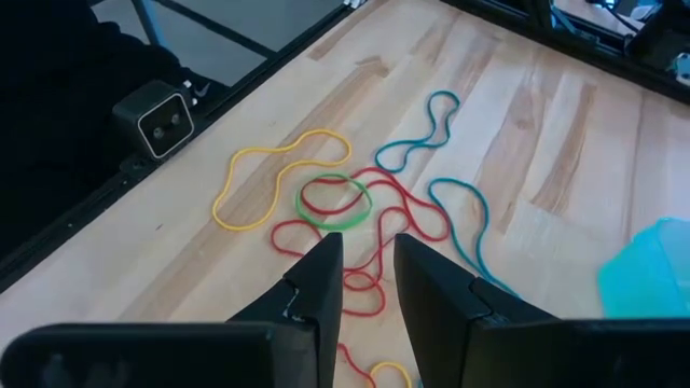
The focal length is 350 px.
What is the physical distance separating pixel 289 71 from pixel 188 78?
0.31 meters

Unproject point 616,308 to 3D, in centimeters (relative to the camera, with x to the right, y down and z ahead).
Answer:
(20.2, 8.6, 25.6)

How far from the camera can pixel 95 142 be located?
483 millimetres

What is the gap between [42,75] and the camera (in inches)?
19.36

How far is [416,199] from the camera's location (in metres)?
0.30

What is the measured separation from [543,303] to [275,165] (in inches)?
9.50

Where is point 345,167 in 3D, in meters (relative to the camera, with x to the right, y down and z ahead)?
(0.002, -0.022, 0.314)

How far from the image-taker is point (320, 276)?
0.08m

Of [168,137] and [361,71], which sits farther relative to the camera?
[361,71]

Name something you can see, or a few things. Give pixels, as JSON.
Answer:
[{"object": "green band", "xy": [335, 202]}]

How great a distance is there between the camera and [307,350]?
45 mm

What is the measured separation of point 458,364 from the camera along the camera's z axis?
6.6 cm

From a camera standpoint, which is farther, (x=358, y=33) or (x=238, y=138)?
(x=358, y=33)

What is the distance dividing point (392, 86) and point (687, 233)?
0.904 ft

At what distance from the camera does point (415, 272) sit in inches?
3.39

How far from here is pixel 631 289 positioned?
0.807ft

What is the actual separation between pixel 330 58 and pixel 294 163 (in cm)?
15.8

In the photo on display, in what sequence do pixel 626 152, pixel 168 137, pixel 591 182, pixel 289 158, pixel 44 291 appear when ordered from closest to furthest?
pixel 44 291
pixel 168 137
pixel 289 158
pixel 591 182
pixel 626 152
